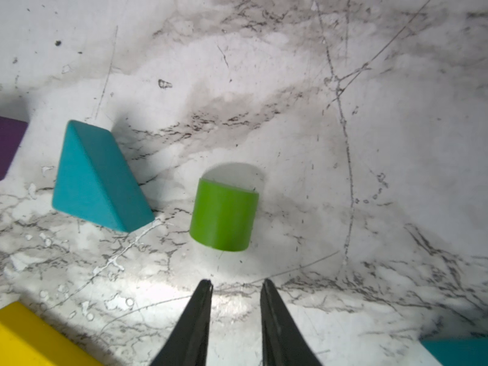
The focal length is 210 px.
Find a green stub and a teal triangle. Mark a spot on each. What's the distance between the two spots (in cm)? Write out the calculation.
Green stub: pixel (224, 211), depth ≈ 10.2 cm
Teal triangle: pixel (98, 193), depth ≈ 9.6 cm
Gap in the image plane ≈ 5.9 cm
Depth gap = 10.2 - 9.6 = 0.6 cm
Straight-line distance = √(gap in the image plane² + depth gap²) = √(5.9² + 0.6²) = 5.9 cm
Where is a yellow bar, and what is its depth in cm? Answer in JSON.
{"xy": [19, 341], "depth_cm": 12.0}
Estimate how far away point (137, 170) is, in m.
0.125
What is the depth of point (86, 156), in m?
0.098
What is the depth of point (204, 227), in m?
0.105
